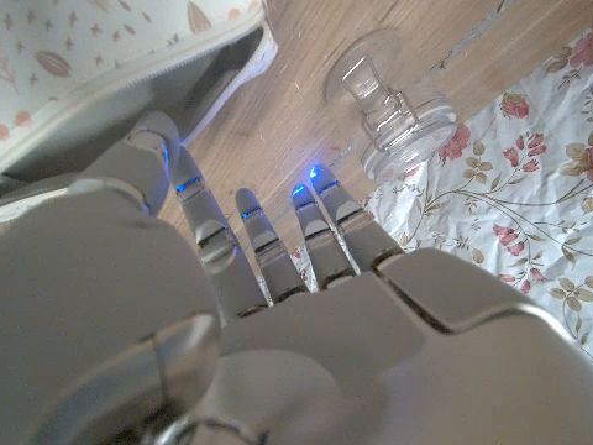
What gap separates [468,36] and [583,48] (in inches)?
10.91

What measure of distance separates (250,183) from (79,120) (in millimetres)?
186

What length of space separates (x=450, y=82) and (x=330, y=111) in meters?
0.180

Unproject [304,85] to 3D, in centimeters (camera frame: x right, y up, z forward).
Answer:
(0.6, 10.4, 23.3)

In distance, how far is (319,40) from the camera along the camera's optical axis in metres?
0.200

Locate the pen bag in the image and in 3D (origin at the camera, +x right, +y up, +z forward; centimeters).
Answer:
(46, 85), at (-9.9, 4.9, 10.7)

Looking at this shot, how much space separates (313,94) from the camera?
248 mm

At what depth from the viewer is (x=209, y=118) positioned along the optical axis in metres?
0.152

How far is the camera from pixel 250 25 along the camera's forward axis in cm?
12.5

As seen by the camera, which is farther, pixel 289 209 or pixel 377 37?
pixel 289 209

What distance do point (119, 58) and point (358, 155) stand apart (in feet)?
0.573

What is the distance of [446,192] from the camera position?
54.7cm

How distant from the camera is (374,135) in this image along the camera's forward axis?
0.201m

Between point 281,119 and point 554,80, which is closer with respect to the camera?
point 281,119

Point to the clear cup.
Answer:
[394,105]

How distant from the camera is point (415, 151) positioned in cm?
22.2

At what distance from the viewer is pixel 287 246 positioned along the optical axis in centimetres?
71.4

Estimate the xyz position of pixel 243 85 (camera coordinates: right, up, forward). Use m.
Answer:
(-0.038, 0.091, 0.202)

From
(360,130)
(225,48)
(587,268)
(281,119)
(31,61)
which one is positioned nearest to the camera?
(31,61)
